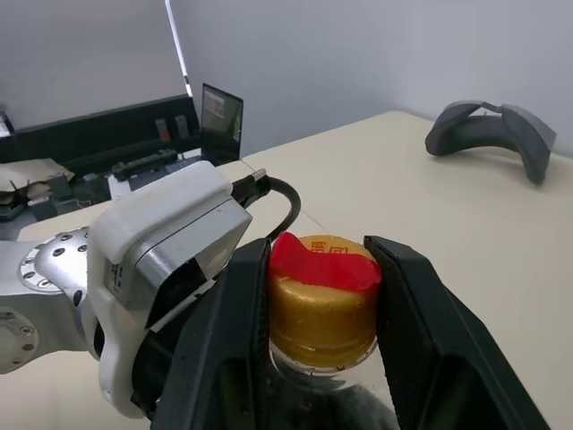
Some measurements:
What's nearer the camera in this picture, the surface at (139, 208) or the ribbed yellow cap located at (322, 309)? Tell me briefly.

Going with the ribbed yellow cap located at (322, 309).

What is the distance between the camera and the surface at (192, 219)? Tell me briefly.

10.5 centimeters.

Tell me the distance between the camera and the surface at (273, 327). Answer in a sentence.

I'd estimate 8.6 centimeters.

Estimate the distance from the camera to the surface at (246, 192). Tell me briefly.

14.1 centimeters.

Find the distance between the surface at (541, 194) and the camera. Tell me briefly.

Somewhere near 44.9 centimeters.

